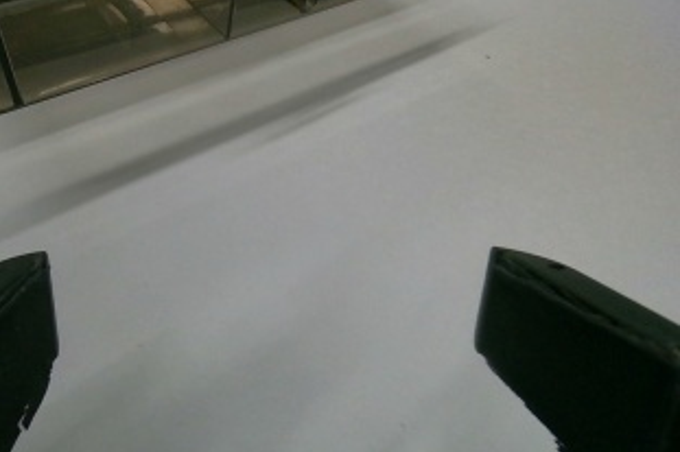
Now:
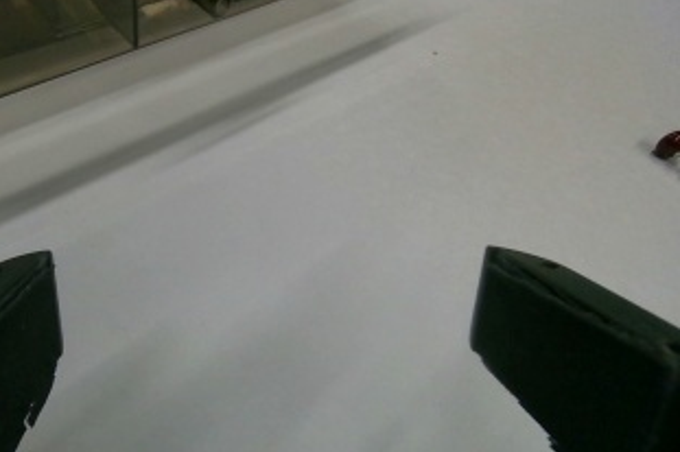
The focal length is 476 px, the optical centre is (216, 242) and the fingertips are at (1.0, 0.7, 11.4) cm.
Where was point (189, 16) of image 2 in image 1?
[276, 11]
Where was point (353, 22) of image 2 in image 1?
[408, 28]
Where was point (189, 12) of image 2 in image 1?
[277, 7]
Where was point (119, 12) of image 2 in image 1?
[216, 3]
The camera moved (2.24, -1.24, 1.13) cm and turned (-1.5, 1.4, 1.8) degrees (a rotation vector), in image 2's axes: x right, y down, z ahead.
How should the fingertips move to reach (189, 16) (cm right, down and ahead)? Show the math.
Match in image 1: (276, 11)
Lens distortion: small
Without the rotation = (276, 11) rotated by (1.5, -1.4, -1.8) degrees = (257, -6)
Parallax in x = 257 - 189 = 68 px
Pixels from centre = 257 - 216 = 41 px
Depth = (focal length * move right - pixels from centre * move ahead) / parallax = (476 * 2.24 - 41 * 1.13) / 68 = (1066.24 - 46.33) / 68 = 1019.91 / 68 = 15.0 cm
Right of the camera = (x - centre x) * depth / focal length = (189 - 216) * 15.0 / 476 = -0.9 cm
Down from the camera = (y - centre y) * depth / focal length = (16 - 242) * 15.0 / 476 = -7.1 cm
From the fingertips = (right, down, depth) - fingertips = (-0.9, -7.1, 15.0) - (1.0, 0.7, 11.4) = (-1.9, -7.8, 3.6) cm
Between the fingers? no
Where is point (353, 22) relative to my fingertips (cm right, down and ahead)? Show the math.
Match in image 1: (408, 28)
Lens distortion: small
Without the rotation = (408, 28) rotated by (1.5, -1.4, -1.8) degrees = (390, 9)
Parallax in x = 390 - 353 = 37 px
Pixels from centre = 390 - 216 = 174 px
Depth = (focal length * move right - pixels from centre * move ahead) / parallax = (476 * 2.24 - 174 * 1.13) / 37 = (1066.24 - 196.62) / 37 = 869.62 / 37 = 23.5 cm
Right of the camera = (x - centre x) * depth / focal length = (353 - 216) * 23.5 / 476 = 6.8 cm
Down from the camera = (y - centre y) * depth / focal length = (22 - 242) * 23.5 / 476 = -10.9 cm
From the fingertips = (right, down, depth) - fingertips = (6.8, -10.9, 23.5) - (1.0, 0.7, 11.4) = (5.8, -11.6, 12.1) cm
Between the fingers? no
